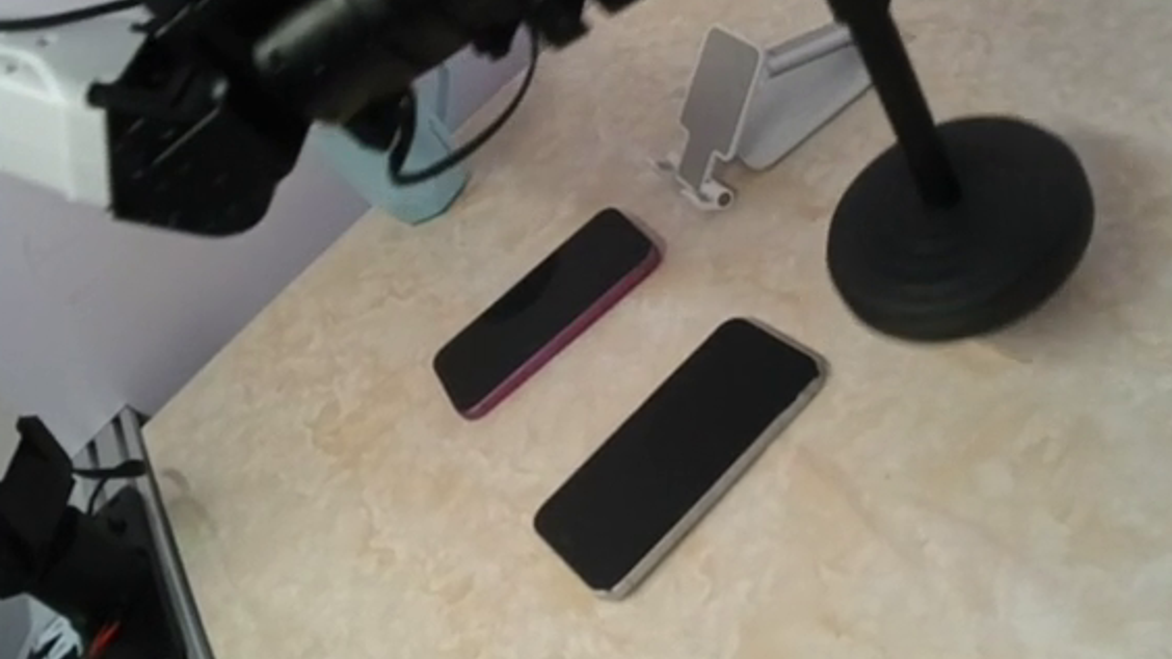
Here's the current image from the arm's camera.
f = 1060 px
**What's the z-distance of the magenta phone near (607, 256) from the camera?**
The camera is 61.1 centimeters from the magenta phone near (607, 256).

